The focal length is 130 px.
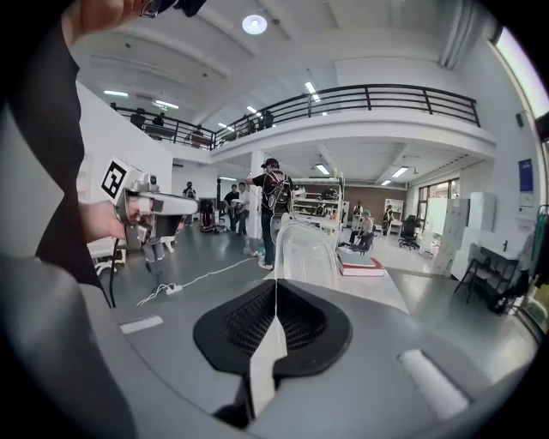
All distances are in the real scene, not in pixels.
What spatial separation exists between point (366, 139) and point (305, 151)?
1.91 m

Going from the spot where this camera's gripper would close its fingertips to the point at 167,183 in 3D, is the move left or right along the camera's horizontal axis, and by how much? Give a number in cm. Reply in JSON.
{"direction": "left", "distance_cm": 228.5}

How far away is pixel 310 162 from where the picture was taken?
14.427 feet

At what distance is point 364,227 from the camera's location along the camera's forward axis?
3556 mm

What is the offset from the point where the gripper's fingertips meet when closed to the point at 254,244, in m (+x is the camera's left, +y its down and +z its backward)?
(0.512, 0.622, -2.900)

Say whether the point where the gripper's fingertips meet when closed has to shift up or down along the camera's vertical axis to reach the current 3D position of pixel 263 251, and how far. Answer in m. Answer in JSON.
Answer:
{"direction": "down", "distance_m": 0.688}

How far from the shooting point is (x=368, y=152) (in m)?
2.78

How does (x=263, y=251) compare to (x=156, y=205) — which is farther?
(x=263, y=251)

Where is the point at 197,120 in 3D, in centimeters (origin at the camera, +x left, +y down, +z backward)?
(407.6, -499.2, -519.5)

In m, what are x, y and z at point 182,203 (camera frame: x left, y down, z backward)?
(0.162, -0.022, -0.194)

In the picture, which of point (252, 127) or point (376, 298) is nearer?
point (376, 298)

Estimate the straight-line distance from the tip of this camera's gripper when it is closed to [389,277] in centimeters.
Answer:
88.5

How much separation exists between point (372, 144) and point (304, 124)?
1.69 meters

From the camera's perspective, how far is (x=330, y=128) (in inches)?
79.56

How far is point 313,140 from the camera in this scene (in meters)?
2.24

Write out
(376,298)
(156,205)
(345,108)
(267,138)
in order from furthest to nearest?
(267,138)
(345,108)
(376,298)
(156,205)

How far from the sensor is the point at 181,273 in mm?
1587

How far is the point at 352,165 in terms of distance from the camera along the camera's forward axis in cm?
407.7

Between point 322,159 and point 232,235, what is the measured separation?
12.302ft

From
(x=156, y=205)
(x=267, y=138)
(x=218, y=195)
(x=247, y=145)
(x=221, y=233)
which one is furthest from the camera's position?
(x=218, y=195)

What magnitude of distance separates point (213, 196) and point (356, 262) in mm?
6751

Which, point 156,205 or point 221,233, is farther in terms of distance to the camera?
point 221,233

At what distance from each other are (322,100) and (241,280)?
12.737 feet

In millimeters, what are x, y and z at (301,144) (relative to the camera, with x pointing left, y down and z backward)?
(-533, -1517, -2496)

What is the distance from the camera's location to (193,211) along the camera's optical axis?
0.21 metres

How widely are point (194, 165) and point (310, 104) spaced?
5.19 m

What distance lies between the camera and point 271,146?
109.48 inches
